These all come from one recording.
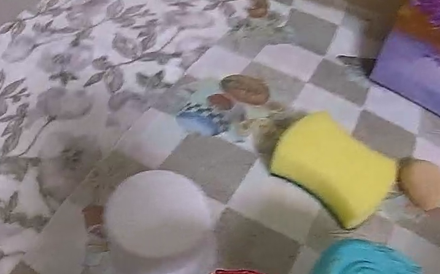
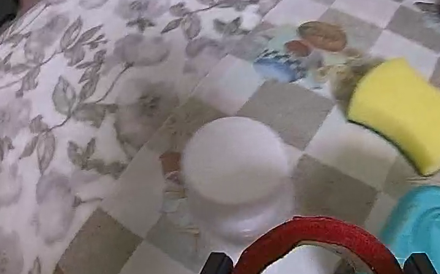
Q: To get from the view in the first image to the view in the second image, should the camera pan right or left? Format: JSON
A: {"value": "left"}
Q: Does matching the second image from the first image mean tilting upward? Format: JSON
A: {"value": "no"}
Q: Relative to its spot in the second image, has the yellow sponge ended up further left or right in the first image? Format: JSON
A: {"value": "left"}
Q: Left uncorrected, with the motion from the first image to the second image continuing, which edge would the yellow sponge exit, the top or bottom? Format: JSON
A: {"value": "top"}
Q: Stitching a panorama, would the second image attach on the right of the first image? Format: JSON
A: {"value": "no"}
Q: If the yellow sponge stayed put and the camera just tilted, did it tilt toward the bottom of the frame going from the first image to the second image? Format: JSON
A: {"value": "yes"}
